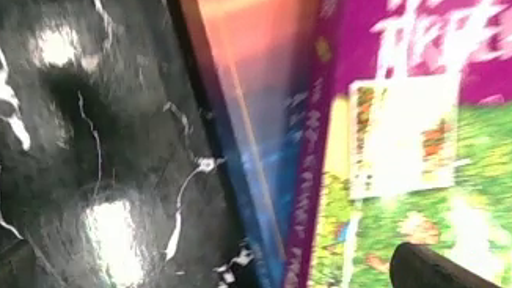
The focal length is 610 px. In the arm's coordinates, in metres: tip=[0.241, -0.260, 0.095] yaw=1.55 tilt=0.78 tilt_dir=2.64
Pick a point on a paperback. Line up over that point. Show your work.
Paperback: pixel (509, 41)
Where the gripper would land: (126, 193)
Gap right in the image ~ 0.113 m
Gap up in the image ~ 0.054 m
Image right, in the arm's axes = (cos(yaw), sin(yaw)) = (cos(1.55), sin(1.55)) = (0.021, 1.000)
Image up, in the arm's axes = (-sin(yaw), cos(yaw)) = (-1.000, 0.021)
Move = gap right * image right + gap up * image up = 0.113 * (0.021, 1.000) + 0.054 * (-1.000, 0.021) = (-0.052, 0.114) m
New position = tip + move = (0.241, -0.260) + (-0.052, 0.114) = (0.189, -0.146) m
Length of the move = sqrt((-0.052)**2 + 0.114**2) = 0.125 m
Lined up before moving (within 0.02 m)? 0.125 >= 0.02, so no
